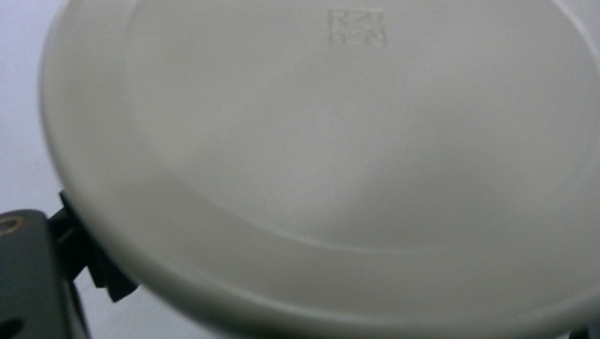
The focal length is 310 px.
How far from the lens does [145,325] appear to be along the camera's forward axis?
151mm

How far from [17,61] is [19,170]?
11.1 centimetres

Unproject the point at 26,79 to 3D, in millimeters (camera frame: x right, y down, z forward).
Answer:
(-213, -70, 238)

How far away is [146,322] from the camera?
15.2 centimetres

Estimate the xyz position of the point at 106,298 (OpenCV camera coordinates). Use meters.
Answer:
(-0.099, 0.067, 0.157)

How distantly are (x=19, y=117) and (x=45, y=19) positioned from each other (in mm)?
117

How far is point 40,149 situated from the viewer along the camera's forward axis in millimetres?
207

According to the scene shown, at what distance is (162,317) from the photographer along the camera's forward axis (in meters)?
0.153

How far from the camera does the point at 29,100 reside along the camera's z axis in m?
0.227

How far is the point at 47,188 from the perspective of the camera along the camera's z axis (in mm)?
192

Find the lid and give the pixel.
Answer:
(340, 163)

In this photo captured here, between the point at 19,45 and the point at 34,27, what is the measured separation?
25 millimetres

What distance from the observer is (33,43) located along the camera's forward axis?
0.258m

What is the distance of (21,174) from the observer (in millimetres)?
196
